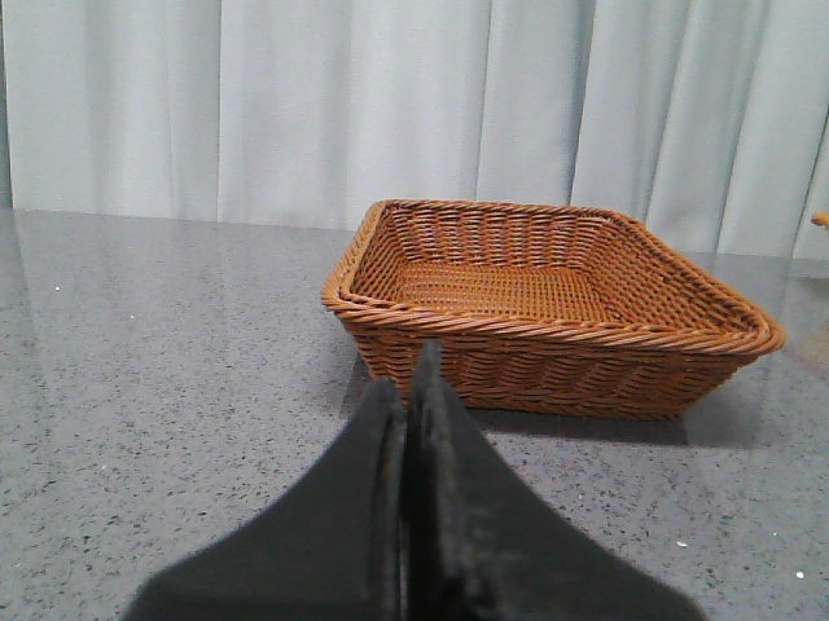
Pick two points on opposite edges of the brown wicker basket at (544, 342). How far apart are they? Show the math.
Real span ≈ 24.0 cm
Opposite edges: (321, 293), (780, 325)
Apparent span = √((780 − 321)² + (325 − 293)²) = 460 px
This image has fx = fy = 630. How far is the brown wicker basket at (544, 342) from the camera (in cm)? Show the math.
Depth = focal length × real span ÷ apparent span = 630 × 24.0 ÷ 460 = 32.9 cm
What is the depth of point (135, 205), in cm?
79.9
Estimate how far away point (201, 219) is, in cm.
80.1
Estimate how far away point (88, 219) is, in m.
0.785
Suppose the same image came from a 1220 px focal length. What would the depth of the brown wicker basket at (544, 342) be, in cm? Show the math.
Depth = focal length × real span ÷ apparent span = 1220 × 24.0 ÷ 460 = 63.7 cm
